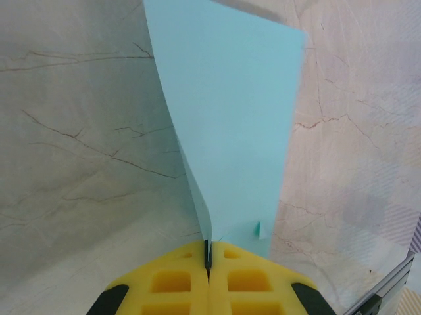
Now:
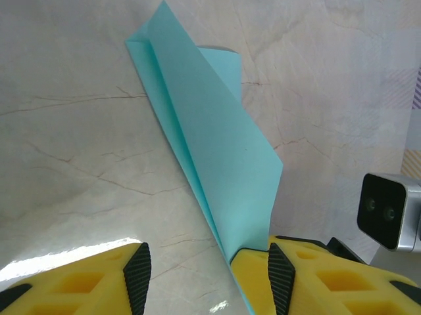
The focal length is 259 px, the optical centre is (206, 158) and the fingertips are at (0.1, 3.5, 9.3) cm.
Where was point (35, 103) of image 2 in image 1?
[29, 60]
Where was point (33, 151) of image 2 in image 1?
[31, 123]
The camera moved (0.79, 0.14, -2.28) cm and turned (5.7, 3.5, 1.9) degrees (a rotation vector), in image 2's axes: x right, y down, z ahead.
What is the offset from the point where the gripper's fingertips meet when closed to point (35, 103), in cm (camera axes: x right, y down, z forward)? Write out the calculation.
In image 1: (29, 60)
Lens distortion: small
Corrected for the turn = (29, 60) rotated by (-5.7, -3.5, -1.9) degrees = (8, 91)
Parallax in x = 8 - 35 = -27 px
Pixels from centre = 8 - 206 = -198 px
Depth = (focal length * move right - pixels from centre * move ahead) / parallax = (259 * 0.79 - (-198) * (-2.28)) / (-27) = (204.61 - 451.44) / (-27) = -246.83 / (-27) = 9.1 cm
Right of the camera = (x - centre x) * depth / focal length = (35 - 206) * 9.1 / 259 = -6.0 cm
Down from the camera = (y - centre y) * depth / focal length = (103 - 158) * 9.1 / 259 = -1.9 cm
From the fingertips = (right, down, depth) - fingertips = (-6.0, -1.9, 9.1) - (0.1, 3.5, 9.3) = (-6.1, -5.4, -0.2) cm
Between the fingers? no
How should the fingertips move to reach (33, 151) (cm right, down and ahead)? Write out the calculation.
In image 1: (31, 123)
Lens distortion: small
Corrected for the turn = (31, 123) rotated by (-5.7, -3.5, -1.9) degrees = (8, 154)
Parallax in x = 8 - 33 = -25 px
Pixels from centre = 8 - 206 = -198 px
Depth = (focal length * move right - pixels from centre * move ahead) / parallax = (259 * 0.79 - (-198) * (-2.28)) / (-25) = (204.61 - 451.44) / (-25) = -246.83 / (-25) = 9.9 cm
Right of the camera = (x - centre x) * depth / focal length = (33 - 206) * 9.9 / 259 = -6.6 cm
Down from the camera = (y - centre y) * depth / focal length = (151 - 158) * 9.9 / 259 = -0.3 cm
From the fingertips = (right, down, depth) - fingertips = (-6.6, -0.3, 9.9) - (0.1, 3.5, 9.3) = (-6.7, -3.8, 0.6) cm
Between the fingers? no
